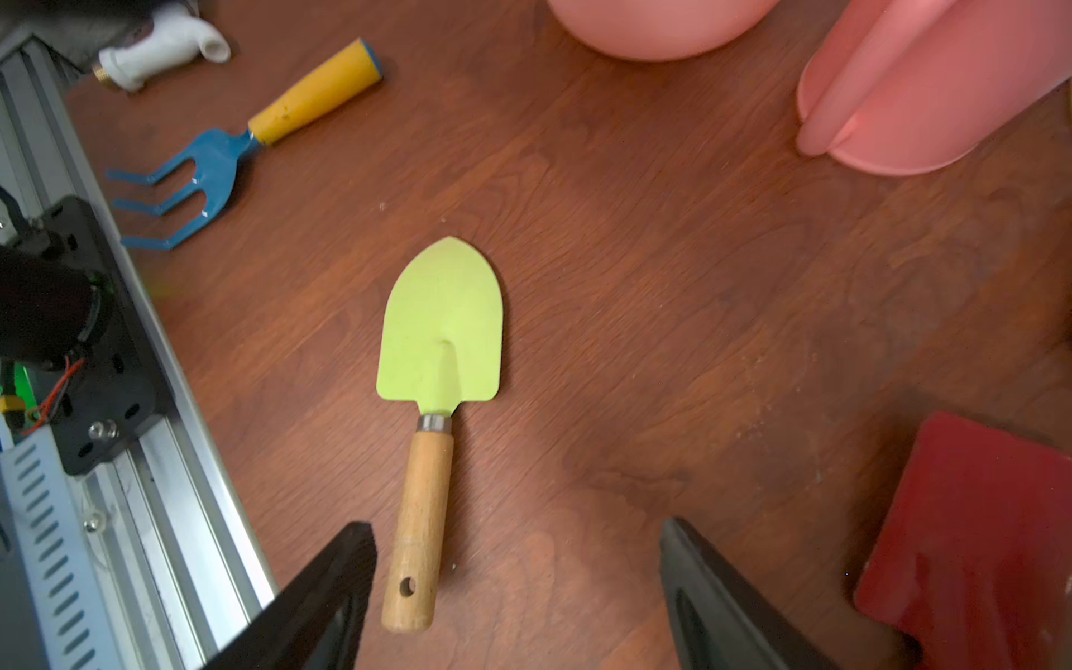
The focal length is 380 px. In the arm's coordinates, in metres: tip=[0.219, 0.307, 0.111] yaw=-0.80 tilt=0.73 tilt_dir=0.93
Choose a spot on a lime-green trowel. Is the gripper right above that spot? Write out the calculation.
Lime-green trowel: at (441, 350)
Where the gripper would land: (550, 489)
Gap right in the picture ≈ -0.063 m
Gap up in the picture ≈ 0.069 m
Picture right, in the arm's axes = (cos(yaw), sin(yaw)) = (cos(-0.80), sin(-0.80)) = (0.697, -0.717)
Picture up, in the arm's axes = (-sin(yaw), cos(yaw)) = (0.717, 0.697)
Move = gap right × picture right + gap up × picture up = -0.063 × (0.697, -0.717) + 0.069 × (0.717, 0.697) = (0.006, 0.093) m
New position = tip + move = (0.219, 0.307) + (0.006, 0.093) = (0.225, 0.400) m
Distance to move = √(0.006² + 0.093²) = 0.093 m
Lined up (within 0.02 m)? 0.093 ≥ 0.02, so no
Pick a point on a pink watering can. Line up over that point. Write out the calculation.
Pink watering can: at (921, 73)
Where the gripper would land: (550, 489)
Gap right in the picture ≈ 0.164 m
Gap up in the picture ≈ 0.168 m
Picture right, in the arm's axes = (cos(yaw), sin(yaw)) = (cos(-0.80), sin(-0.80)) = (0.697, -0.717)
Picture up, in the arm's axes = (-sin(yaw), cos(yaw)) = (0.717, 0.697)
Move = gap right × picture right + gap up × picture up = 0.164 × (0.697, -0.717) + 0.168 × (0.717, 0.697) = (0.235, 0.000) m
New position = tip + move = (0.219, 0.307) + (0.235, 0.000) = (0.454, 0.307) m
Distance to move = √(0.235² + 0.000²) = 0.235 m
Lined up to begin with (within 0.02 m)? 0.235 ≥ 0.02, so no
